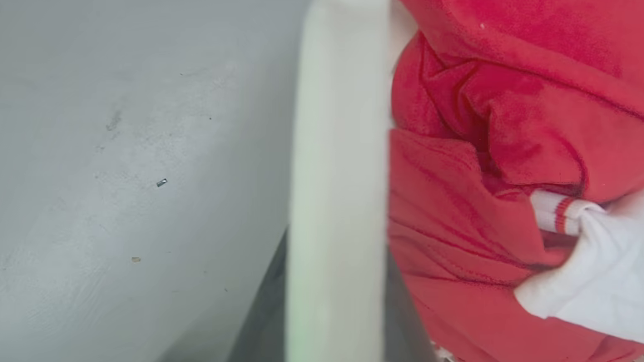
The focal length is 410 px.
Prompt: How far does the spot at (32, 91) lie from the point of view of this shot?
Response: About 379 mm

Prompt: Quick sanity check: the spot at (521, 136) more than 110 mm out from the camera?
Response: Yes

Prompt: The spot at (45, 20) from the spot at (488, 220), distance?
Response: About 408 mm

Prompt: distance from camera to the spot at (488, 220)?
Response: About 184 mm

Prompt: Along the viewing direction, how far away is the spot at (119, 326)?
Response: About 333 mm

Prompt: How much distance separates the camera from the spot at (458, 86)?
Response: About 210 mm

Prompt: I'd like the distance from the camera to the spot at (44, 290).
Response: About 353 mm

